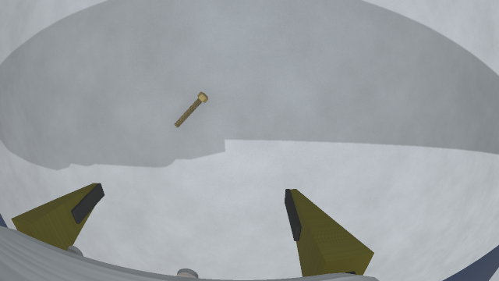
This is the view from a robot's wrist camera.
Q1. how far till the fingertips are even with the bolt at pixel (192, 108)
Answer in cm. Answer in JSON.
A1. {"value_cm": 5.1}

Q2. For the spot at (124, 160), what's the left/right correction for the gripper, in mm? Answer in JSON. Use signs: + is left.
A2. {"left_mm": 68}

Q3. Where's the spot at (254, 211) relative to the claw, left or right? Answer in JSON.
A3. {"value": "right"}

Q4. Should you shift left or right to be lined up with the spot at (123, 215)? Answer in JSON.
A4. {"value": "left"}

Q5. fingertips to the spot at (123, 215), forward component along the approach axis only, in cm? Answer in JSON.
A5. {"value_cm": 5.7}

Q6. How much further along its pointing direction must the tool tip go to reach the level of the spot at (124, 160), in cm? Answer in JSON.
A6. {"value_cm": 5.7}

